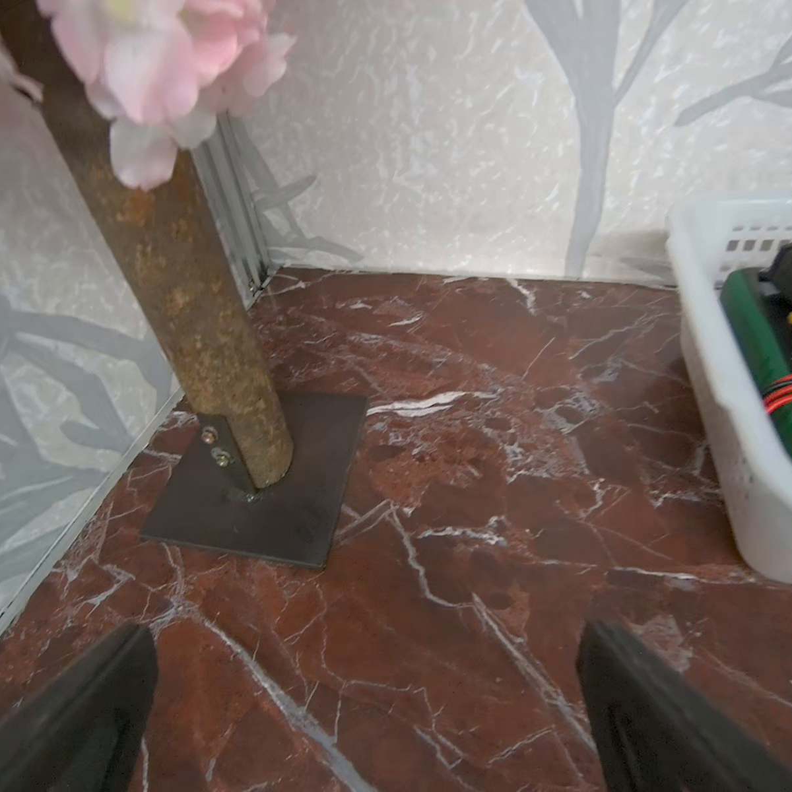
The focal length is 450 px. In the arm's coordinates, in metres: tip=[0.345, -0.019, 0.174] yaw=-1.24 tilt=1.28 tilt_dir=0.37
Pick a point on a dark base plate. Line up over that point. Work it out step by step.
Dark base plate: pixel (278, 526)
Going straight down, the gripper lands at: (410, 781)
Gap right in the picture: about -0.081 m
Gap up in the picture: about 0.129 m
Picture right, in the arm's axes = (cos(yaw), sin(yaw)) = (cos(-1.24), sin(-1.24)) = (0.325, -0.946)
Picture up, in the arm's axes = (-sin(yaw), cos(yaw)) = (0.946, 0.325)
Move = gap right * picture right + gap up * picture up = -0.081 * (0.325, -0.946) + 0.129 * (0.946, 0.325) = (0.096, 0.119) m
Goal = tip + move = (0.345, -0.019) + (0.096, 0.119) = (0.441, 0.100) m
Length of the move = sqrt(0.096^2 + 0.119^2) = 0.153 m
Lined up to begin with (within 0.02 m)? 0.153 >= 0.02, so no
